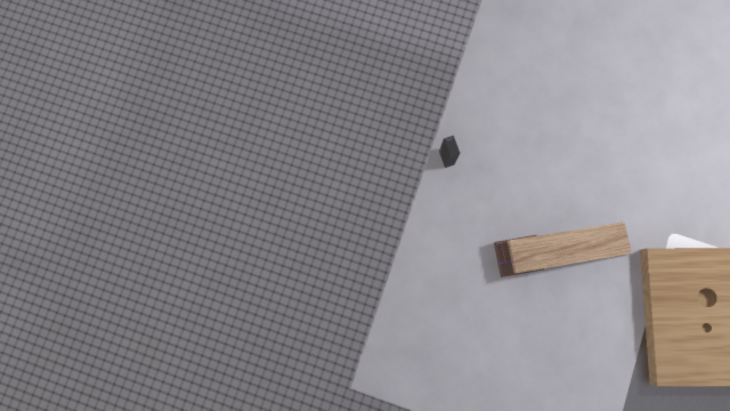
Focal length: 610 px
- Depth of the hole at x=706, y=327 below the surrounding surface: 0.009 m
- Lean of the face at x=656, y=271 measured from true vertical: 90 degrees
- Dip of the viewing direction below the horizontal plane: 81 degrees
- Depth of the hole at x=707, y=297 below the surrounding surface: 0.014 m
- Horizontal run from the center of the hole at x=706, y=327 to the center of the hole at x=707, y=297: 0.042 m
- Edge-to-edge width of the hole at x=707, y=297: 0.027 m
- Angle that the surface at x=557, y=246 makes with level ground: 9 degrees
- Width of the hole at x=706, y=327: 0.013 m
